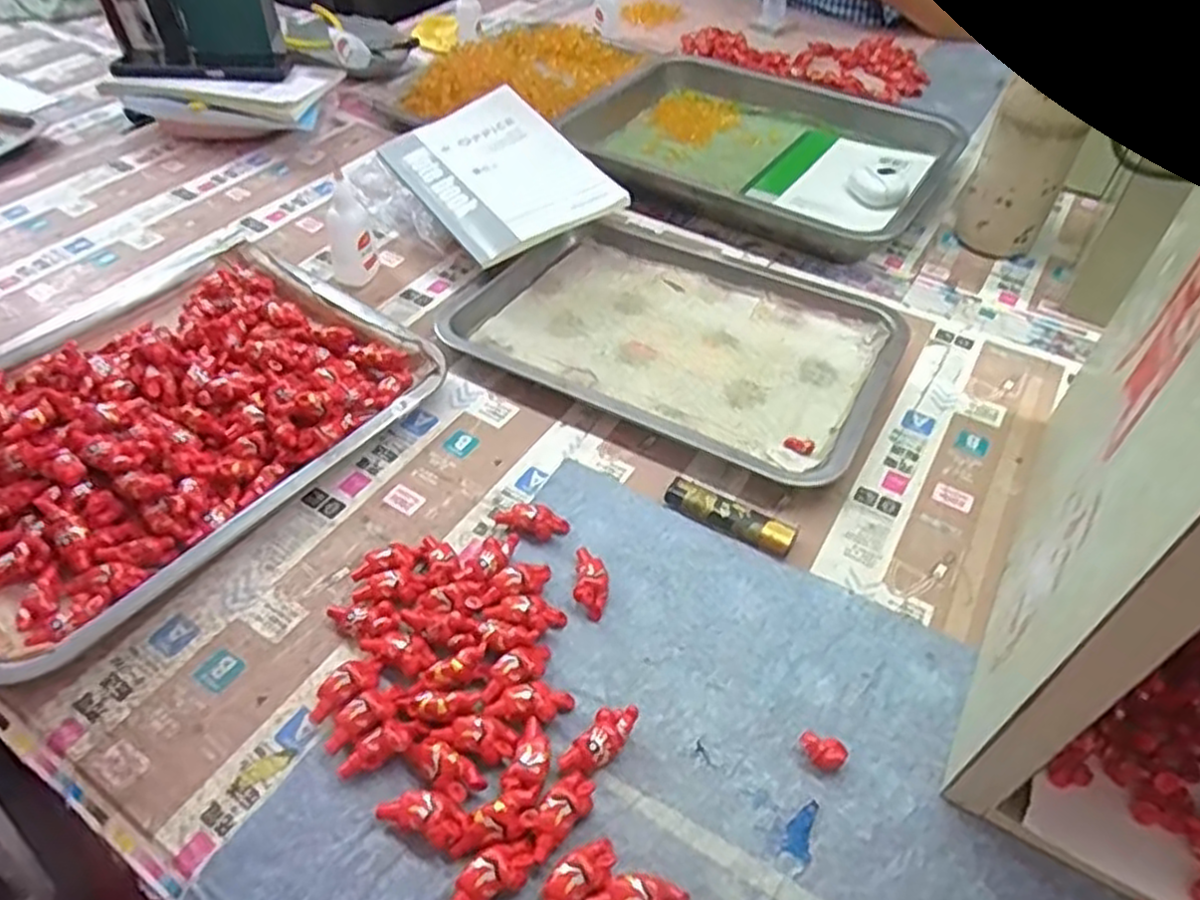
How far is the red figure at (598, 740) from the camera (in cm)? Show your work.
Endpoints: (629, 704), (572, 773)
Real span ≈ 4.2 cm
Span in pixels = √((629 − 572)² + (773 − 704)²) = 89 px
Focal length ≈ 750 px
Depth = focal length × real span / span in pixels = 750 × 4.2 / 89 = 35.4 cm
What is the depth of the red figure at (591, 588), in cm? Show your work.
Endpoints: (594, 555), (589, 619)
Real span ≈ 3.6 cm
Span in pixels = √((594 − 589)² + (619 − 555)²) = 64 px
Depth = focal length × real span / span in pixels = 750 × 3.6 / 64 = 42.2 cm
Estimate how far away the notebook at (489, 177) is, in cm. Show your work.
Endpoints: (378, 150), (630, 202)
Real span ≈ 21.8 cm
Span in pixels = √((630 − 378)² + (202 − 150)²) = 257 px
Depth = focal length × real span / span in pixels = 750 × 21.8 / 257 = 63.6 cm
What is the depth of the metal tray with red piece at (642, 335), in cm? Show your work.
Endpoints: (456, 296), (855, 456)
Real span ≈ 33.1 cm
Span in pixels = √((855 − 456)² + (456 − 296)²) = 430 px
Depth = focal length × real span / span in pixels = 750 × 33.1 / 430 = 57.7 cm
